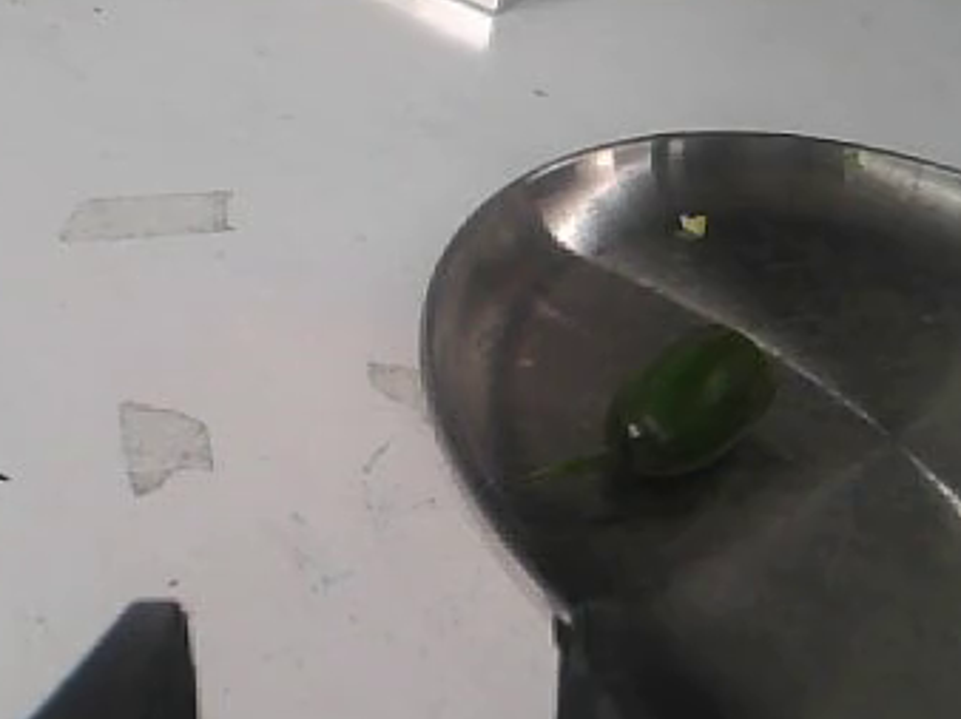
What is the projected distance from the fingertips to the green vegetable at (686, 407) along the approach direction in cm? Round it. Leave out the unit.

21

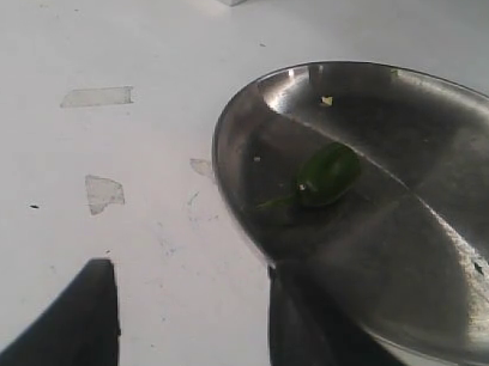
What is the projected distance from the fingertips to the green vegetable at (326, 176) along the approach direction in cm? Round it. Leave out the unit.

21

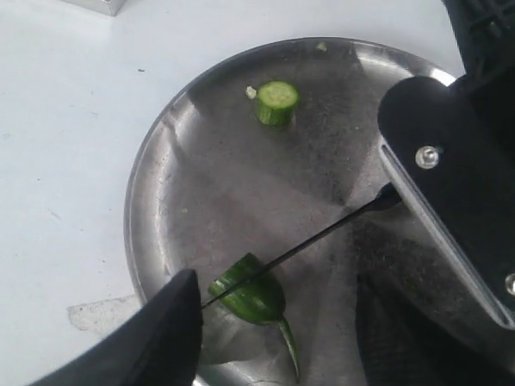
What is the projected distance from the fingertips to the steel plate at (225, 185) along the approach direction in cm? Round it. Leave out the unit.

15

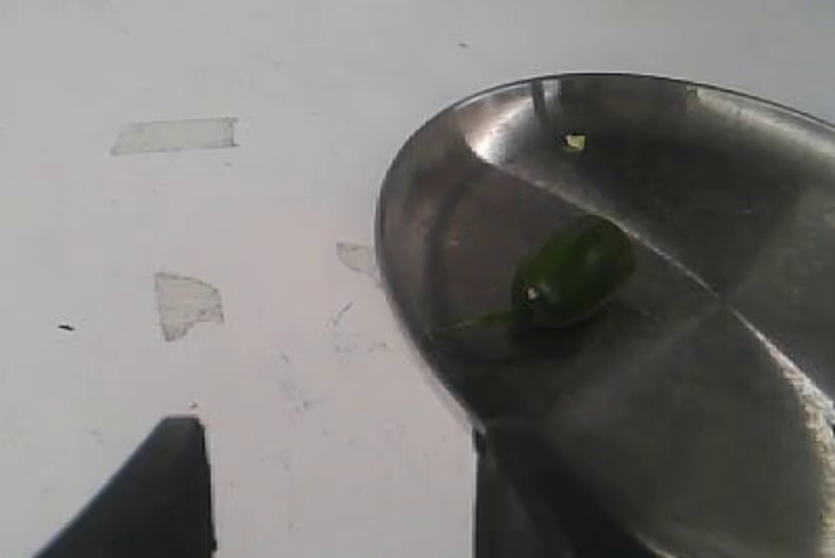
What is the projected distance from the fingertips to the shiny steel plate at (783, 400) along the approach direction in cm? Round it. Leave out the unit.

20

